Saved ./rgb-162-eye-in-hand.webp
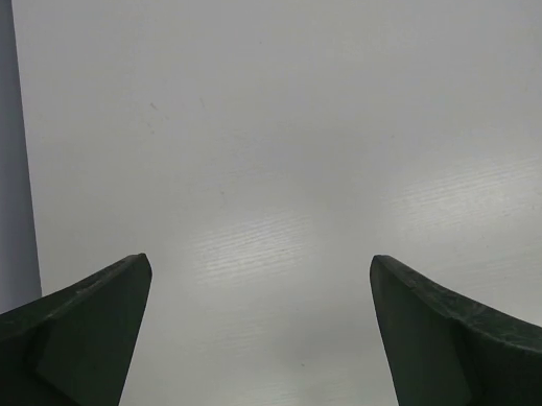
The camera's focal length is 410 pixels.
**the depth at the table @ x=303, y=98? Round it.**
45 centimeters

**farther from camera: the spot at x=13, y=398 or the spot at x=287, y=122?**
the spot at x=287, y=122

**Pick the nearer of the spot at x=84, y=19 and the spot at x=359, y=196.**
the spot at x=359, y=196

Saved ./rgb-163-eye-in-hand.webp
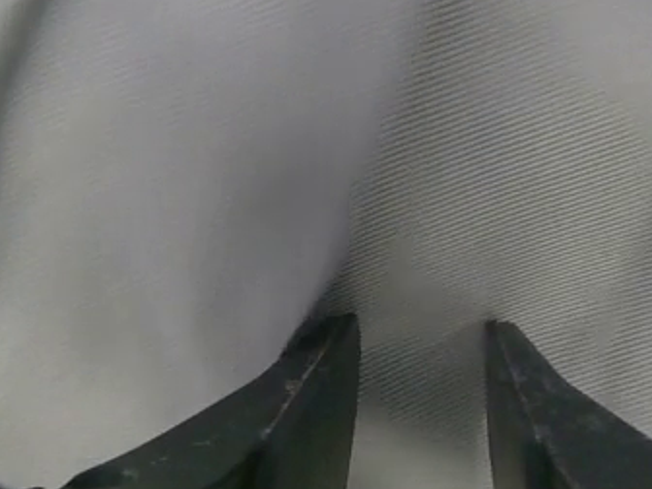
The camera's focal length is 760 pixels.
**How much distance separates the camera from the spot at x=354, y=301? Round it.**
15 centimeters

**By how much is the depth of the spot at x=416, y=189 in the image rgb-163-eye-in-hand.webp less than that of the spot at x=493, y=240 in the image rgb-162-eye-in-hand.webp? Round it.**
26 centimeters

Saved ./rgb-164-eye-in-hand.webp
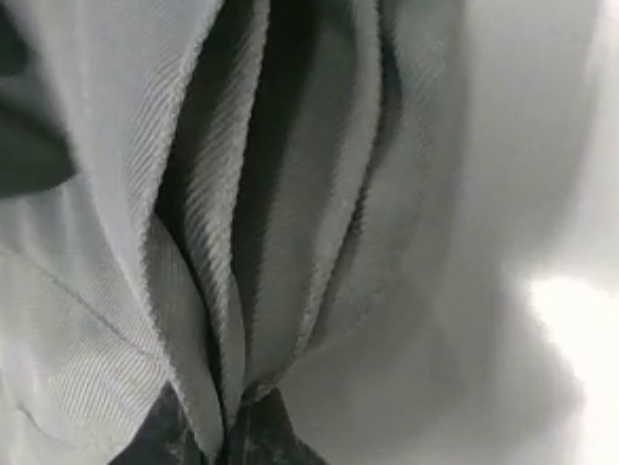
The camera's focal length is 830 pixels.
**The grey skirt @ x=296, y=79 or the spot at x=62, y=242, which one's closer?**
the grey skirt @ x=296, y=79

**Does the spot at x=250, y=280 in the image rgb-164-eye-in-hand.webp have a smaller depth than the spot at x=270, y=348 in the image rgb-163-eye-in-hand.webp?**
yes

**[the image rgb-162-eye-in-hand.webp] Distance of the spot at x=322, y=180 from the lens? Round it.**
43 centimeters

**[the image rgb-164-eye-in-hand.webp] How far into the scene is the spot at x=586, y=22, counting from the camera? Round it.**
16 centimeters

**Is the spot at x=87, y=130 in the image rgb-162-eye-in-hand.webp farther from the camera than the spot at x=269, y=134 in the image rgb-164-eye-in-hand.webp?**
yes

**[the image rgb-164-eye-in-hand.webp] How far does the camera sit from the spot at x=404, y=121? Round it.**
14 centimeters

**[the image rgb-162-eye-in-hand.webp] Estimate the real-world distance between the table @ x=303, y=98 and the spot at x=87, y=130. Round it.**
24 centimeters

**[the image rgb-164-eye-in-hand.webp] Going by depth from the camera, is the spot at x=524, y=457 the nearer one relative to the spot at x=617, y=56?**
no

